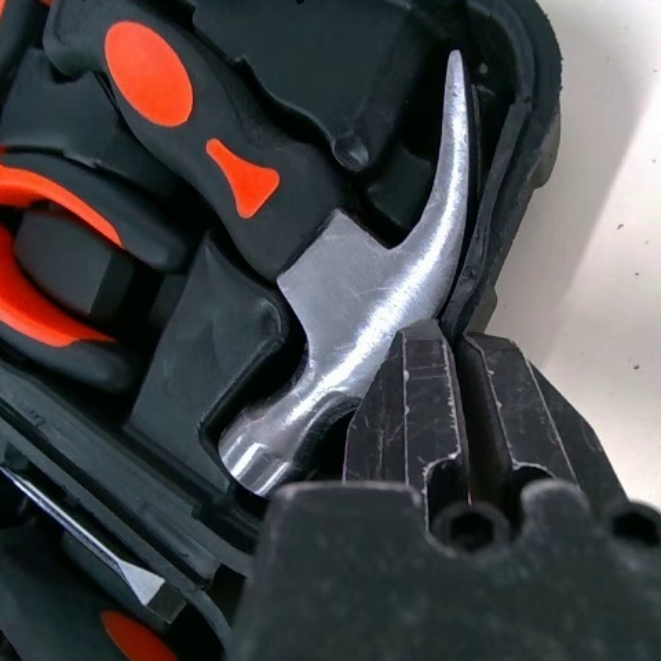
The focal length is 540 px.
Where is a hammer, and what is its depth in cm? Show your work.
Location: (353, 289)
Endpoints: (315, 241), (417, 320)
Size in pixels = sqrt((417 - 315)**2 + (320 - 241)**2) = 129 px
Real size ~ 2.7 cm
Depth = focal length * real size / size in pixels = 540 * 2.7 / 129 = 11.3 cm
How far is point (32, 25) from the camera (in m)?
0.147
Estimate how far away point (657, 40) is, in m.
0.126
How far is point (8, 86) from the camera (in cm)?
14.9
